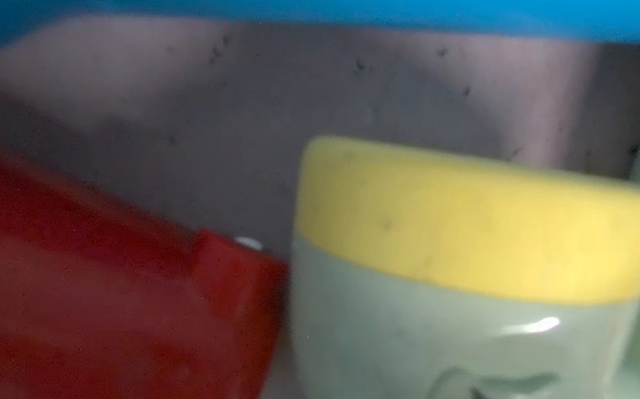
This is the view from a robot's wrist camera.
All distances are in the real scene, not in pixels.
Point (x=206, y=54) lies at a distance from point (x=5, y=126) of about 3 centimetres.
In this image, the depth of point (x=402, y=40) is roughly 8 centimetres.
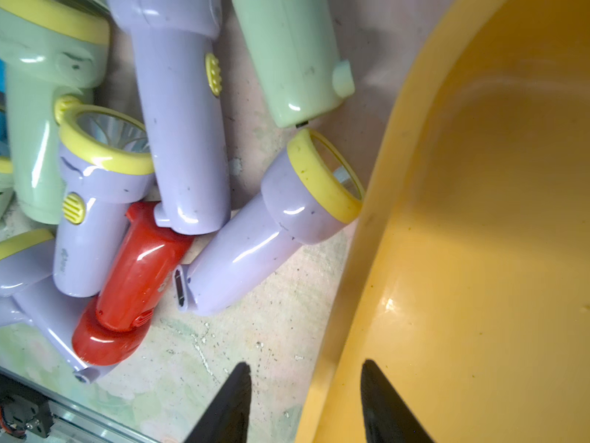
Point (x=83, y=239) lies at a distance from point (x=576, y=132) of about 26 centimetres.
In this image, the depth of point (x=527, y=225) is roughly 12 centimetres.
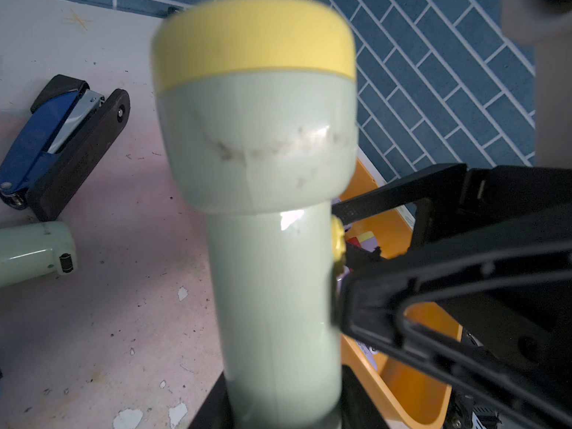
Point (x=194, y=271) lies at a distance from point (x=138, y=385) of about 10 centimetres.
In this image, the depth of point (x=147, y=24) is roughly 41 centimetres.
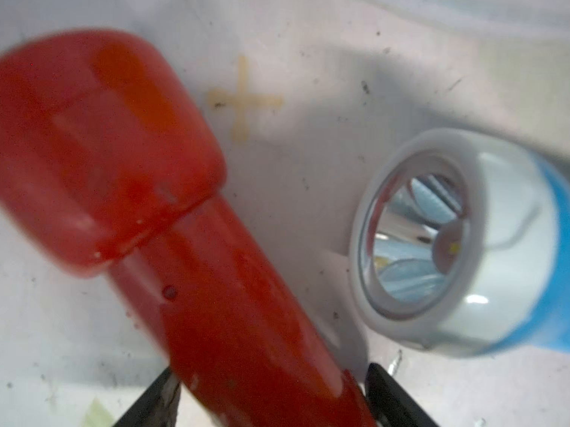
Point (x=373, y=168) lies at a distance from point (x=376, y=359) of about 7 centimetres.
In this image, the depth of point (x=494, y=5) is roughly 8 centimetres.
